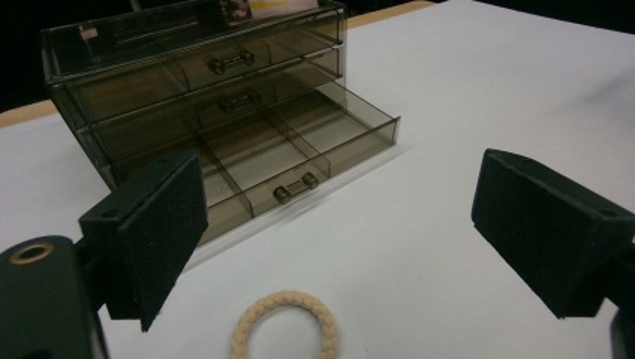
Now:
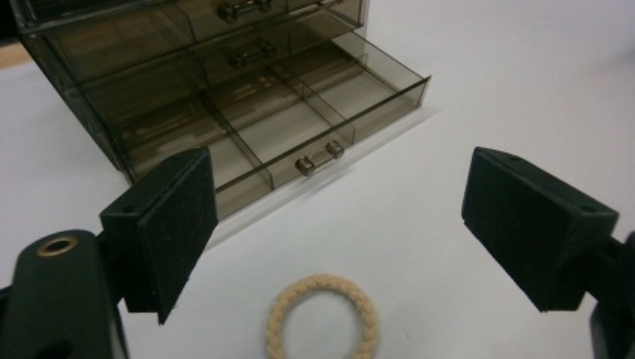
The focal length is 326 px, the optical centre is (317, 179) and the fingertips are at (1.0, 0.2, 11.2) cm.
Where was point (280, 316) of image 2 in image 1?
[247, 328]
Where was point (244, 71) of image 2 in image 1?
[236, 116]
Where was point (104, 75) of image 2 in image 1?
[111, 116]
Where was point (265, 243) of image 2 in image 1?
[242, 263]
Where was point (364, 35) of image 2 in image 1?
[344, 84]
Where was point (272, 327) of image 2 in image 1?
[238, 338]
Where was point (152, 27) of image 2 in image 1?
[154, 78]
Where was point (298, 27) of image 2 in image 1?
[282, 78]
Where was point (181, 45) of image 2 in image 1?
[180, 92]
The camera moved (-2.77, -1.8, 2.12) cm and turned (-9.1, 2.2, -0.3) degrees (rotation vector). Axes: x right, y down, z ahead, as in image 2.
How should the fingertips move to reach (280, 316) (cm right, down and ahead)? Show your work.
Same point in image 1: (247, 328)
Lens distortion: small
Without the rotation = (247, 328) rotated by (9.1, -2.2, 0.3) degrees = (238, 270)
Parallax in y = 270 - 316 = -46 px
Pixels from centre = 270 - 179 = 91 px
Depth = (focal length · move down - pixels from centre · move ahead) / parallax = (326 · (-1.8) - 91 · 2.12) / (-46) = (-586.8 - 192.92) / (-46) = -779.72 / (-46) = 17.0 cm
Right of the camera = (x - centre x) · depth / focal length = (280 - 317) · 17.0 / 326 = -1.9 cm
Down from the camera = (y - centre y) · depth / focal length = (316 - 179) · 17.0 / 326 = 7.1 cm
Offset = (right, down, depth) - fingertips = (-1.9, 7.1, 17.0) - (1.0, 0.2, 11.2) = (-2.9, 6.9, 5.8) cm
If I closed now, would that point be between the fingertips? no
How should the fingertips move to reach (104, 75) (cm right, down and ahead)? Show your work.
Same point in image 1: (111, 116)
Lens distortion: small
Without the rotation = (111, 116) rotated by (9.1, -2.2, 0.3) degrees = (83, 56)
Parallax in x = 83 - 104 = -21 px
Pixels from centre = 83 - 317 = -234 px
Depth = (focal length · move right - pixels from centre · move ahead) / parallax = (326 · (-2.77) - (-234) · 2.12) / (-21) = (-903.02 - (-496.08)) / (-21) = -406.94 / (-21) = 19.4 cm
Right of the camera ≈ -12.8 cm
Down from the camera ≈ -6.3 cm
Offset = (right, down, depth) - fingertips = (-12.8, -6.3, 19.4) - (1.0, 0.2, 11.2) = (-13.8, -6.5, 8.2) cm
If I closed now, would that point be between the fingertips? no
